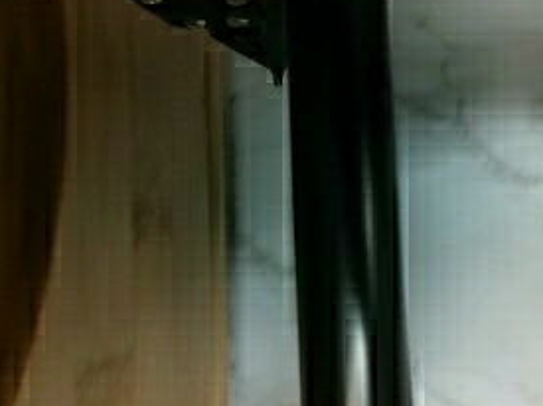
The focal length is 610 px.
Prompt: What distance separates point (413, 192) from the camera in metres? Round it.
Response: 0.20 m, roughly.

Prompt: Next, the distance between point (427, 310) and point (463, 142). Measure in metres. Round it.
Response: Close to 0.06 m.

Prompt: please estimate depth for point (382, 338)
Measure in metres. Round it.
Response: 0.11 m from the camera.

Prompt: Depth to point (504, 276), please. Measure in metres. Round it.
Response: Close to 0.19 m.

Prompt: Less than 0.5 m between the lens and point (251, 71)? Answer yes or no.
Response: Yes

